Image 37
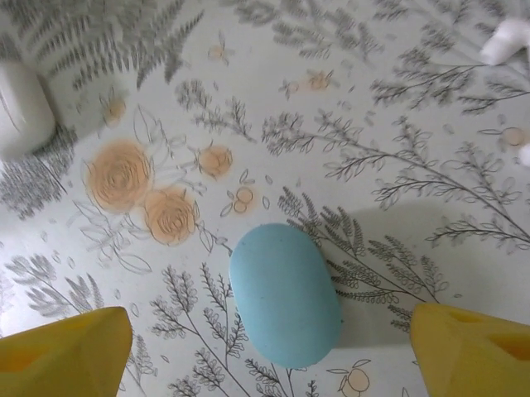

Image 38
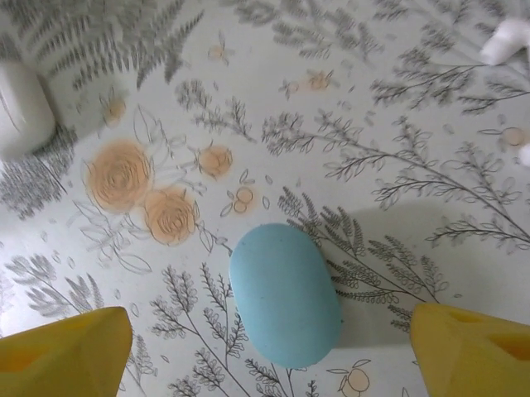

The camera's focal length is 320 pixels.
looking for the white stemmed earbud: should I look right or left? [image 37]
right
